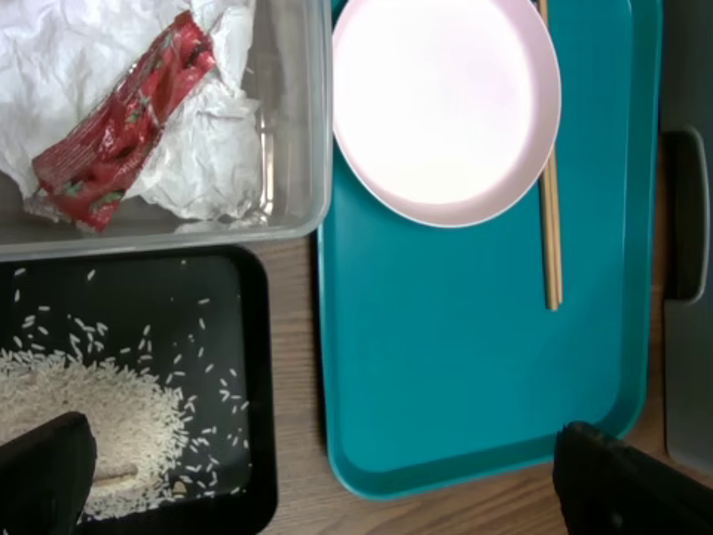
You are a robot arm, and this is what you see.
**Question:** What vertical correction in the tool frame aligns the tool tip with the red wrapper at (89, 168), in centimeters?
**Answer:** Approximately 1.2 cm up.

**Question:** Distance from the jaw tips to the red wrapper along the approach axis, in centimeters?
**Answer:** About 16.5 cm.

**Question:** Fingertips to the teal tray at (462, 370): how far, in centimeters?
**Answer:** approx 31.5 cm

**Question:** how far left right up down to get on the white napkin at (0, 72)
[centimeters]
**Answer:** Correction is 17.4 cm to the left and 5.5 cm up.

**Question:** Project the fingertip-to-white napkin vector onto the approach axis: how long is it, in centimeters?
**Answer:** Approximately 20.4 cm.

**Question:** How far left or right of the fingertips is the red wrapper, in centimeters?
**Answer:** Looks like 11.8 cm to the left.

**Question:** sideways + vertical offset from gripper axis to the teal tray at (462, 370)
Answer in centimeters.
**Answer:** The in-plane displacement from the gripper axis to the teal tray at (462, 370) amounts to 10.9 cm to the right and 17.1 cm down.

